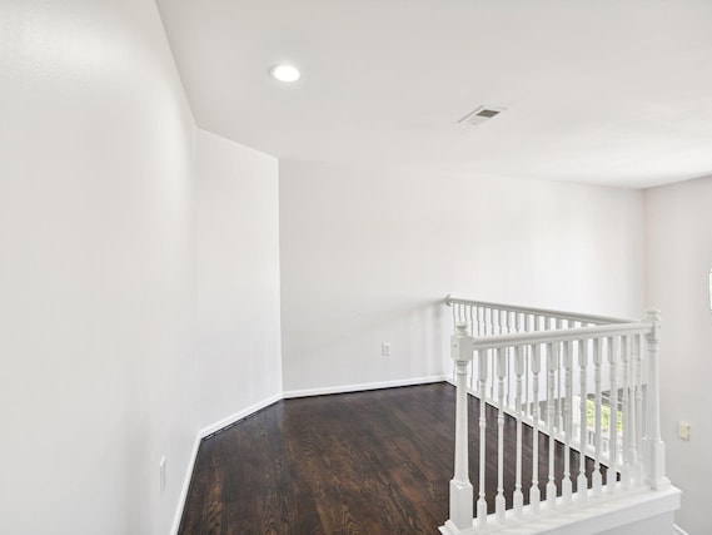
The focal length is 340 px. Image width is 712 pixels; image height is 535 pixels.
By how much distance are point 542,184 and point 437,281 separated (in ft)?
6.47

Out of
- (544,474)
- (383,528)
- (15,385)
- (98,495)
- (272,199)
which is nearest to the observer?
(15,385)

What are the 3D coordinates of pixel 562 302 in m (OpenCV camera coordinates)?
(2.69, 0.46, 4.52)

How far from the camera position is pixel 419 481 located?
2.04 meters

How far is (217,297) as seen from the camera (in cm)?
268

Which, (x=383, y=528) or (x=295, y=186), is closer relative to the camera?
(x=383, y=528)

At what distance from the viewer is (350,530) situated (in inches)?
65.8

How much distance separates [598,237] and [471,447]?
3.76m

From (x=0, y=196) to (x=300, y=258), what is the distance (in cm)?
283

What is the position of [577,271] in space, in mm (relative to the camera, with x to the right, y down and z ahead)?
(2922, 50, 4597)

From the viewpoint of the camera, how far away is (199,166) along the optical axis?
8.48ft

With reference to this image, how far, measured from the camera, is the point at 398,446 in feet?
7.97

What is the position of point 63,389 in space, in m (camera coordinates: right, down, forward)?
(-0.65, 0.27, 0.71)

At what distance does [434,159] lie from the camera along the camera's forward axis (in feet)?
11.5

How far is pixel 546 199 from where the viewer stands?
4.42m

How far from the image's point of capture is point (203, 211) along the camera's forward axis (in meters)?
2.61

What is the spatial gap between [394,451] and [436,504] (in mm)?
532

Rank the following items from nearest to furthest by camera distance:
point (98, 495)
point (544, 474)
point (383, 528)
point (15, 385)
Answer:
point (15, 385) → point (98, 495) → point (383, 528) → point (544, 474)

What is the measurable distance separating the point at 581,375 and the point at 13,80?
2.44 metres

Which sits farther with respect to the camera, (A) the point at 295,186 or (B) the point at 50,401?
(A) the point at 295,186

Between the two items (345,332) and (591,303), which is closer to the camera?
(345,332)

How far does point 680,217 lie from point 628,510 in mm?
4372

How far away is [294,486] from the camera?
199 cm
